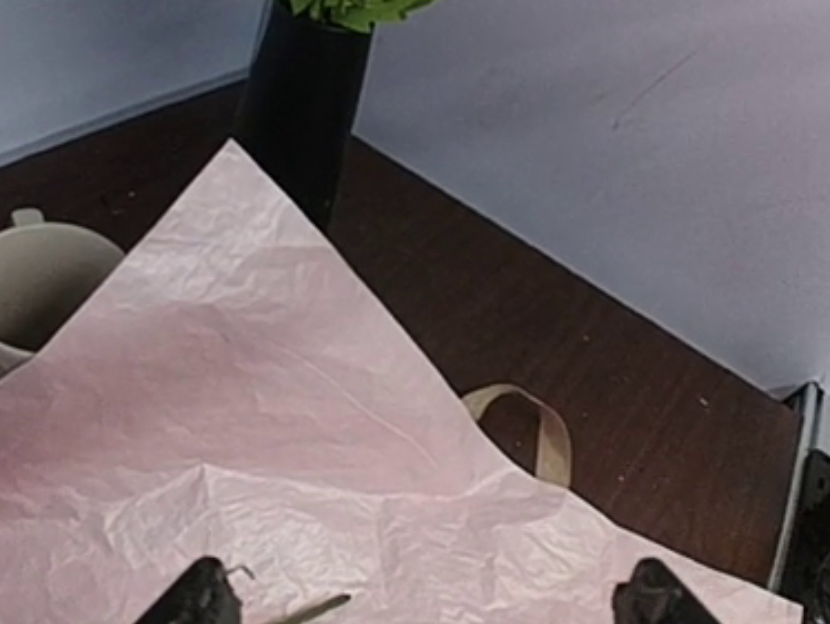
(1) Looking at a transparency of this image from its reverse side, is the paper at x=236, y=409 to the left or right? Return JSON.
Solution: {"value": "right"}
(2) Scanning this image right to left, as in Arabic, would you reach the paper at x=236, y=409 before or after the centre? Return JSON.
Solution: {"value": "after"}
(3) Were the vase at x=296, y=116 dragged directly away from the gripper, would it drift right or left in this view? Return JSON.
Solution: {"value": "left"}
